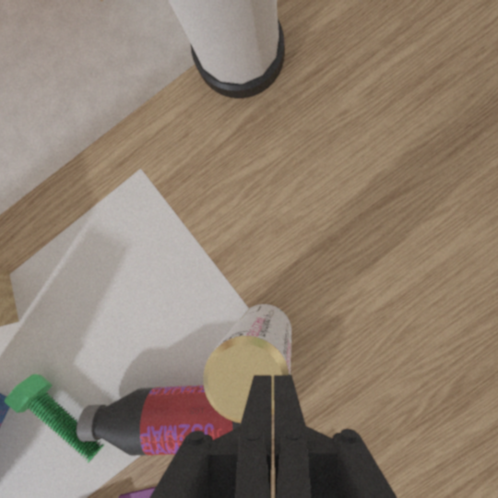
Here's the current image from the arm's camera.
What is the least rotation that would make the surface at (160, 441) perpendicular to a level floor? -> 79 degrees
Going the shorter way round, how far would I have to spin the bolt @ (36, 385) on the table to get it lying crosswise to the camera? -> 40 degrees
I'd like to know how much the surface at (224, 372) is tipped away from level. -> 0 degrees
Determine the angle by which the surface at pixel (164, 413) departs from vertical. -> 55 degrees
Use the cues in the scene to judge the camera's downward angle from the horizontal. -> 82 degrees
